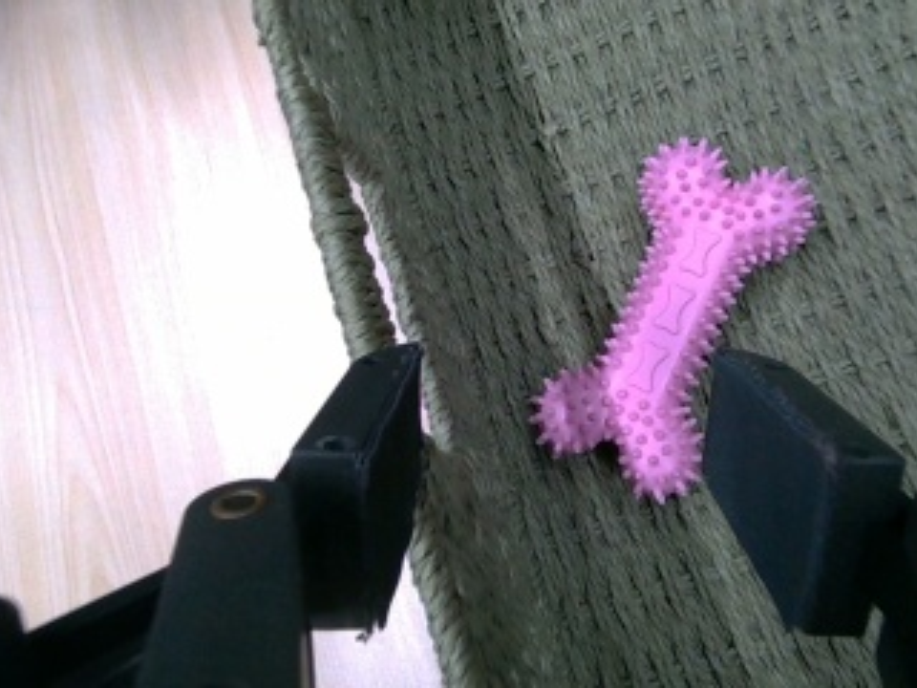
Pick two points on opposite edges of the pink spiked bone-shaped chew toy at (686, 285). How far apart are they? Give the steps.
Physical size ≈ 9.5 cm
Opposite edges: (615, 441), (734, 181)
Apparent size = √((734 - 615)² + (441 - 181)²) = 286 px
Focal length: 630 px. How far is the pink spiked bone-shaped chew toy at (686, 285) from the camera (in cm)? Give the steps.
Depth = focal length × physical size / apparent size = 630 × 9.5 / 286 = 20.9 cm
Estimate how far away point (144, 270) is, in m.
0.276
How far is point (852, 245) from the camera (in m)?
0.222
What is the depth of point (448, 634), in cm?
11.3
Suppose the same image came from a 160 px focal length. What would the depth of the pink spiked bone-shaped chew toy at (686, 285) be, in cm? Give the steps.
Depth = focal length × physical size / apparent size = 160 × 9.5 / 286 = 5.3 cm
